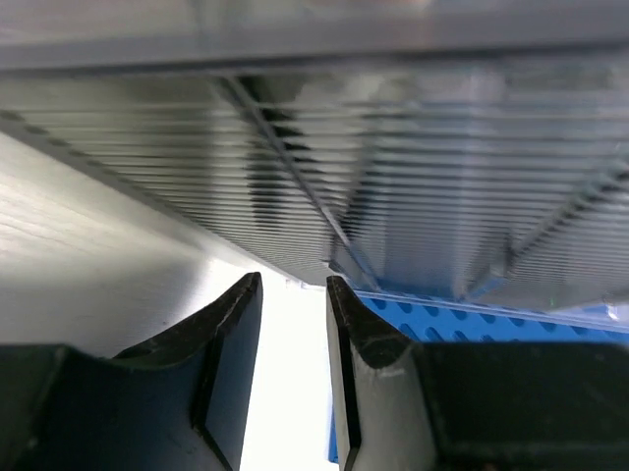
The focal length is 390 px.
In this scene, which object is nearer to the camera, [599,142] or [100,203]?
[599,142]

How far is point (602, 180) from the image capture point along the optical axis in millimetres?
81

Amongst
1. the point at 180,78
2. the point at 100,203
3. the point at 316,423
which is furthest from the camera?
the point at 316,423

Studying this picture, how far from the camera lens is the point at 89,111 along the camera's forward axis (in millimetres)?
76

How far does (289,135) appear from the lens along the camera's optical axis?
0.079 m

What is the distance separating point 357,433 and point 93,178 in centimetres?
9.6

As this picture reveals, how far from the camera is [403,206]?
0.111 meters

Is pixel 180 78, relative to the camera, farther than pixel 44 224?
No

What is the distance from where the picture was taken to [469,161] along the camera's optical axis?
0.264 feet

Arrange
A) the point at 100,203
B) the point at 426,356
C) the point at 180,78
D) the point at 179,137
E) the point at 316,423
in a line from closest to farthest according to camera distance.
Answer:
the point at 426,356
the point at 180,78
the point at 179,137
the point at 100,203
the point at 316,423

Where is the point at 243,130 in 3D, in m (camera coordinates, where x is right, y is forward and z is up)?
(-0.013, 0.078, 0.022)

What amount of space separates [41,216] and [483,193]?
108mm

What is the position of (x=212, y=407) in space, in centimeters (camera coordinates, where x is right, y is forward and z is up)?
(-1.8, 7.5, -3.3)

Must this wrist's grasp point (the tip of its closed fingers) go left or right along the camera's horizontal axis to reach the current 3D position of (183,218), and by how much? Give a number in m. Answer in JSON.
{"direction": "left", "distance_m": 0.042}

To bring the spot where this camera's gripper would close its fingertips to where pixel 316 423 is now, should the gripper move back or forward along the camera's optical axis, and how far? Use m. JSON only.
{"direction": "forward", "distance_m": 0.224}

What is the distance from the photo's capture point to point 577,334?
393 mm

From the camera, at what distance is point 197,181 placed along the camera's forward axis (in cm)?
10.8

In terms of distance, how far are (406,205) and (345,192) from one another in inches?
0.71

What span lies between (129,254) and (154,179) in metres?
0.027

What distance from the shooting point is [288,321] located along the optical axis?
265mm

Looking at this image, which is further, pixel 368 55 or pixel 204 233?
pixel 204 233

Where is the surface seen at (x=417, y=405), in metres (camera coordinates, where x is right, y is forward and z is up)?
(0.011, 0.037, -0.016)

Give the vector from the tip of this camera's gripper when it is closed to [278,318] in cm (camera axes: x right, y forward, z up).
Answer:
(-1.3, 9.7, -3.4)

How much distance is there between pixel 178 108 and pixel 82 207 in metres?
0.053

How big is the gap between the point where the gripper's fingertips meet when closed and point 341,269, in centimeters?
6.8

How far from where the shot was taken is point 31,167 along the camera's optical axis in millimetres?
92

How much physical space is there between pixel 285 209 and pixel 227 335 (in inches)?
1.97
